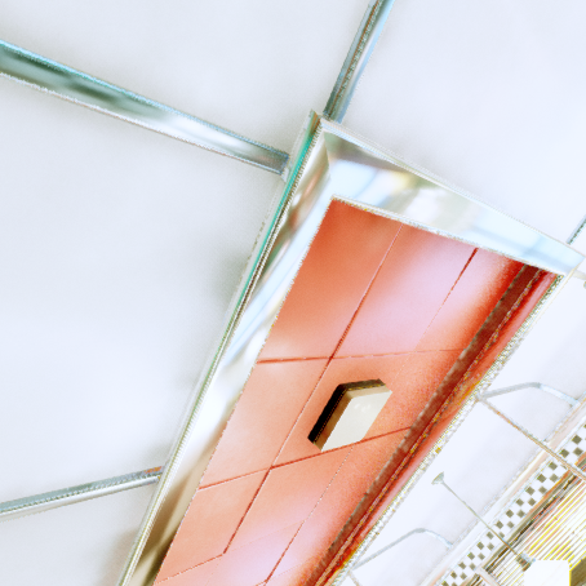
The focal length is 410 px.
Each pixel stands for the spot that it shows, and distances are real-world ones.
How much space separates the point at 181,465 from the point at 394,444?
2.10 metres

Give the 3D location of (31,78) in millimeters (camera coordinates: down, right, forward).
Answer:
(-307, -376, 567)

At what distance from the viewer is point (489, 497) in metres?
4.28

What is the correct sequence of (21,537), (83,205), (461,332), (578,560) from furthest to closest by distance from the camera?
(578,560), (461,332), (21,537), (83,205)

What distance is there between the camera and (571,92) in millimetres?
1560

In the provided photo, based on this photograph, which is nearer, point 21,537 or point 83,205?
point 83,205

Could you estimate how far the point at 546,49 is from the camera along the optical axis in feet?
4.37

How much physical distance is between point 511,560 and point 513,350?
2901 mm

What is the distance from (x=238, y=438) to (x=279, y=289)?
0.89 metres

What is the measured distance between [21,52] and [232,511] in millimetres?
2014

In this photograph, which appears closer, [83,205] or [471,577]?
[83,205]

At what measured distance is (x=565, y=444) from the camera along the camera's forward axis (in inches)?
156

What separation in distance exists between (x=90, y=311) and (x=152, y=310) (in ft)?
0.46

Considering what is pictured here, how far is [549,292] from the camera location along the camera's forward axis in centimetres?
242

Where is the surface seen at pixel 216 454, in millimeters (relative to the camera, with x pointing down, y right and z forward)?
(655, -316, 1621)

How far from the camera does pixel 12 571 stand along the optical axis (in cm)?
108

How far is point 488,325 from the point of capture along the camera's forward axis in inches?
104

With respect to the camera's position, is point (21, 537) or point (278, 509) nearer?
point (21, 537)

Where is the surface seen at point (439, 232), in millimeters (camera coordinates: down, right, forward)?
(-185, 451, 1355)

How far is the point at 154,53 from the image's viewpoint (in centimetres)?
68

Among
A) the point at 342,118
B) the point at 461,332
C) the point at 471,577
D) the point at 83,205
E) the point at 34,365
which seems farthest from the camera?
the point at 471,577

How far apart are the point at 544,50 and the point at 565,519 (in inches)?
163

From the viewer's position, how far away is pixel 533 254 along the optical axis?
1934mm
